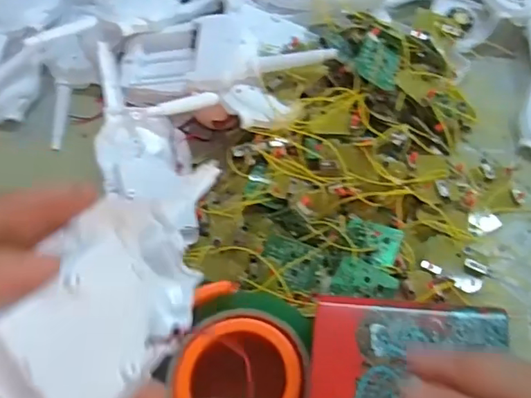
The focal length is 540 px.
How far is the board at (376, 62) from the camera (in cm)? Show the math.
Edges: (353, 60), (396, 84)
Actual span ~ 3.8 cm
Span in the image = sqrt((396 - 353)**2 + (84 - 60)**2) = 49 px
Depth = focal length * actual span / span in the image = 540 * 3.8 / 49 = 41.9 cm
